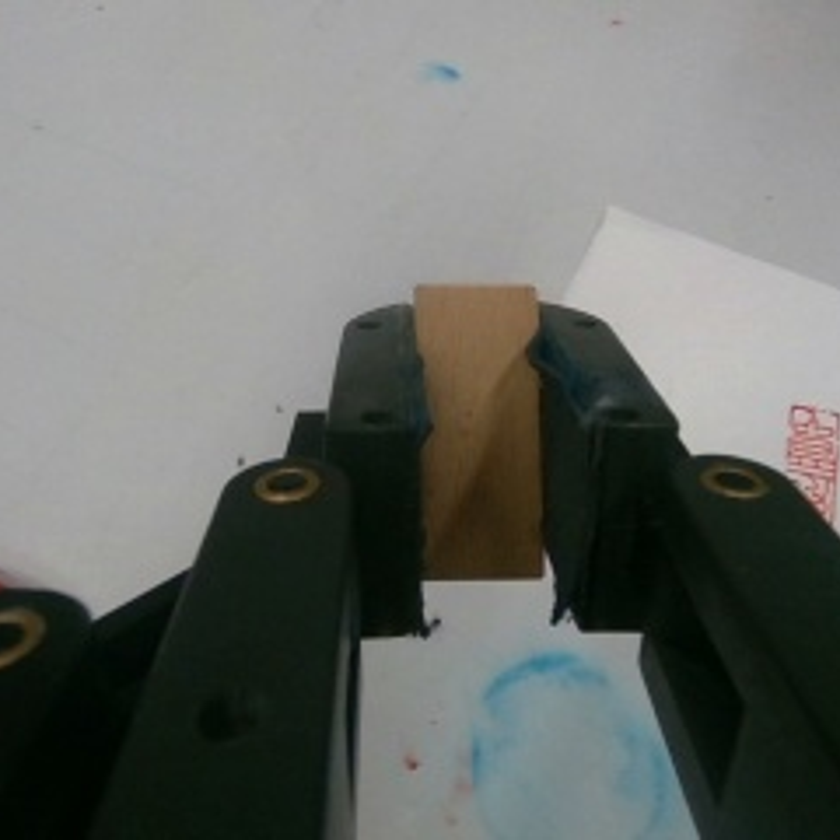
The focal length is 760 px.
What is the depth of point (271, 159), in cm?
24.3
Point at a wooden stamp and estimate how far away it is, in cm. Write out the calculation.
Location: (481, 432)
Edges: (477, 288), (477, 579)
Span in the image = 579 − 288 = 291 px
Physical span ≈ 4.0 cm
Distance from the camera = focal length × physical span / span in the image = 760 × 4.0 / 291 = 10.4 cm
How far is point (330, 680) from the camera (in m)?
0.055
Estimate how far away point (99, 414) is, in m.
0.218
